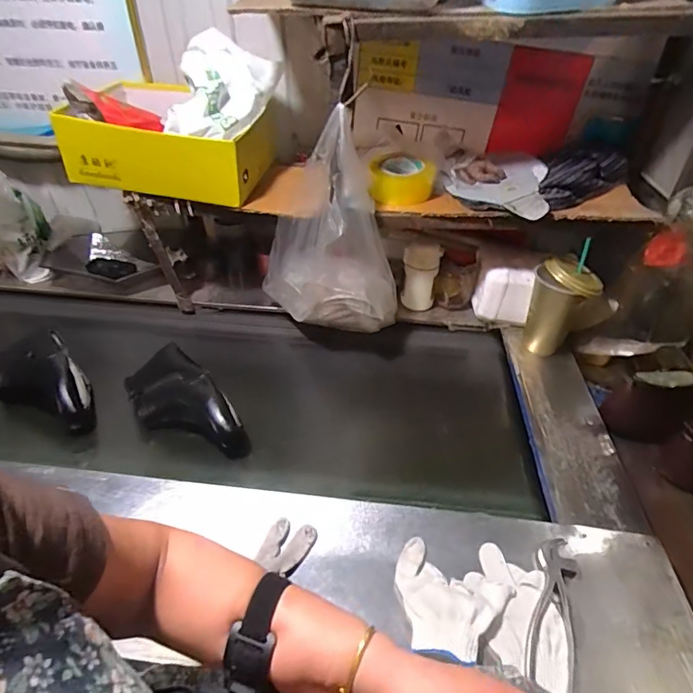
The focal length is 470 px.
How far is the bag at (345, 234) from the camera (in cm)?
87.4
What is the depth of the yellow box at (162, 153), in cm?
89.3
